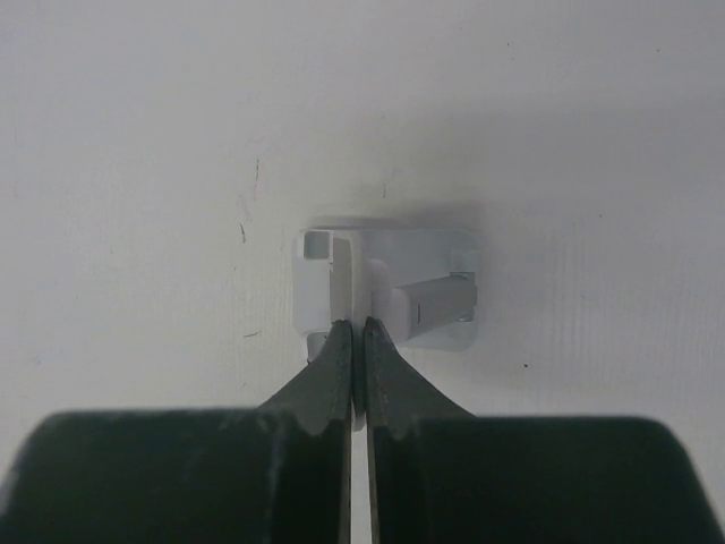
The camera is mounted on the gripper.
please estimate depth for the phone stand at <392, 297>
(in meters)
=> about 0.17 m
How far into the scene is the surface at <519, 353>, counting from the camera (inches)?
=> about 10 in
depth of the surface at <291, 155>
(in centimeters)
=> about 28 cm
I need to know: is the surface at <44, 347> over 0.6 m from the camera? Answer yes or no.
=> no
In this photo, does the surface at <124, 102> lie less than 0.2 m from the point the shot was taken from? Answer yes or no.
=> no
